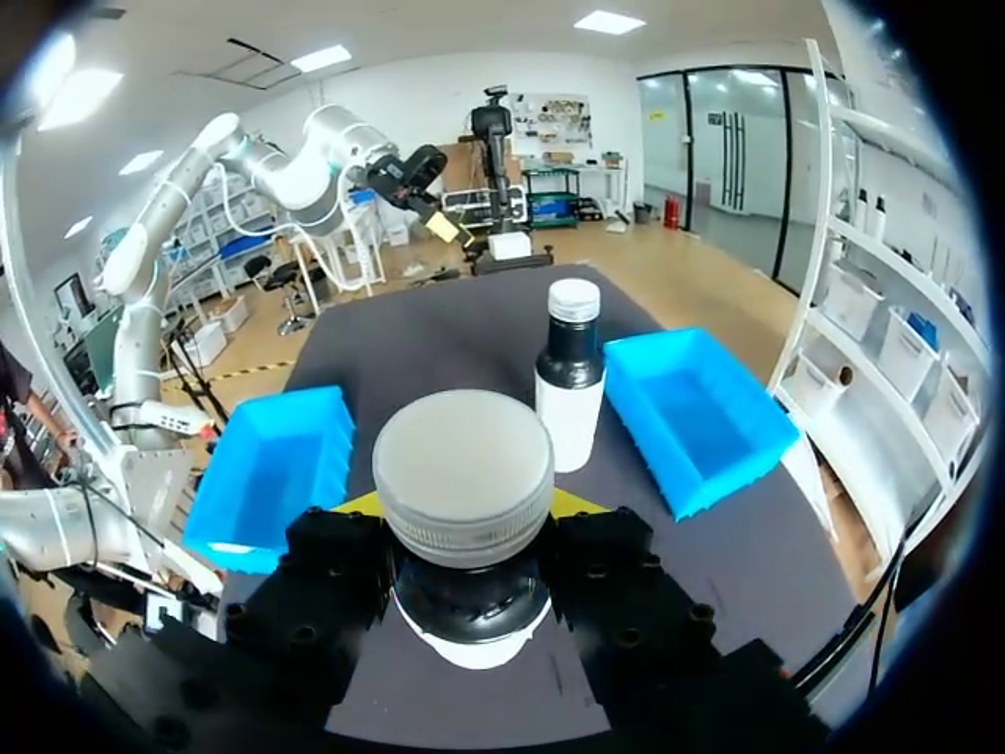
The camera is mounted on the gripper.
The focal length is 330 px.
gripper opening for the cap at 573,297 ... 38 mm
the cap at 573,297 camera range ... 236 mm
